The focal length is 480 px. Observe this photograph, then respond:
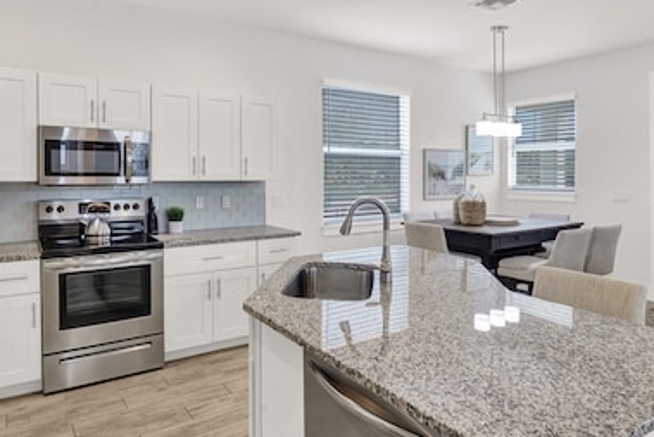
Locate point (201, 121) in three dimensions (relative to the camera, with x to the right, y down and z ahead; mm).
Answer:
(-986, -755, 3654)

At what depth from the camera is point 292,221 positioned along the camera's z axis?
4.60m

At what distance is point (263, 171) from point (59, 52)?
177 cm

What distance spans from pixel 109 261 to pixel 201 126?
1.23 meters

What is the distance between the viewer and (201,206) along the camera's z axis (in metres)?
4.01

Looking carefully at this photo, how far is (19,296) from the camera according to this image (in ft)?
9.18

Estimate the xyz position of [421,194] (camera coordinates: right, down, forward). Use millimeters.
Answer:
(1069, -290, 5632)

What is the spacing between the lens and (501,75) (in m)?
6.41

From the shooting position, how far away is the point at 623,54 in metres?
5.24

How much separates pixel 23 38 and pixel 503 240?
389 cm

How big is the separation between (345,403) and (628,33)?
16.2 ft

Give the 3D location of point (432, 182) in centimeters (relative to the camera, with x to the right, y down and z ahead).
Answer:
(121, -44, 571)

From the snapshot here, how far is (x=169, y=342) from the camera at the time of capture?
3419 millimetres

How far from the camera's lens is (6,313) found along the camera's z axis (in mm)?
2762

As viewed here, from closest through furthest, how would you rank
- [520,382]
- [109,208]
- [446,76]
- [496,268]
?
[520,382], [109,208], [496,268], [446,76]

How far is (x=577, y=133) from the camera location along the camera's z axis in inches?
225

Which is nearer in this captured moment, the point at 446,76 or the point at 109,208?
the point at 109,208

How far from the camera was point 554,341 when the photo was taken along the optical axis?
1.43 meters

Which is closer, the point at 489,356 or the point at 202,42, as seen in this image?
the point at 489,356

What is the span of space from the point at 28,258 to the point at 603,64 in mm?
5795

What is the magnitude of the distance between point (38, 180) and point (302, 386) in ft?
7.95

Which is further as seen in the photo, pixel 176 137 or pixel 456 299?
pixel 176 137

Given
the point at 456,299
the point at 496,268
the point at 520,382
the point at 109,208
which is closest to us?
the point at 520,382
